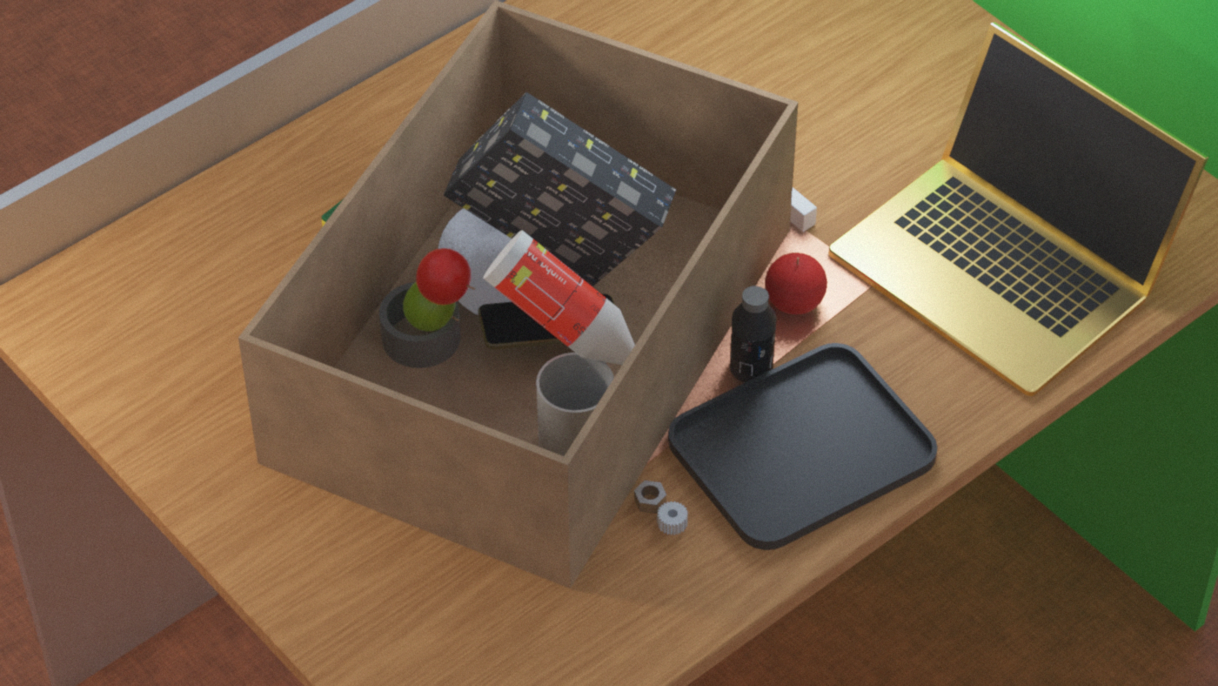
Question: How far is the laptop at x=1030, y=218 from where the picture was taken?
Answer: 11.3 feet

Question: The nut at x=646, y=490 and the gear at x=672, y=518: distance?
Answer: 0.2 feet

Question: Identify the one closer to the camera: the nut at x=646, y=490 or the spot at x=109, y=52.
Answer: the nut at x=646, y=490

Question: distance from camera to the gear at x=672, y=518?
Answer: 10.3 feet

